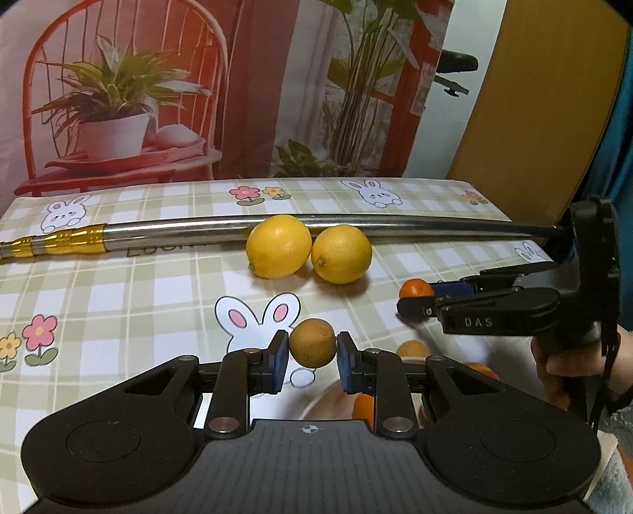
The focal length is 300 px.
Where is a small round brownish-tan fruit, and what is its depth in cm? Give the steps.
Position in the image: (313, 341)
Edge pixels: (309, 318), (314, 368)
Apparent span = sqrt((314 - 309)^2 + (368 - 318)^2) = 50 px
Real span ≈ 2.5 cm
Depth = focal length * real span / apparent span = 300 * 2.5 / 50 = 15.0 cm
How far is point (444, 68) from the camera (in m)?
0.73
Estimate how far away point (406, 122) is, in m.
0.67
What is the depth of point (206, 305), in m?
0.24
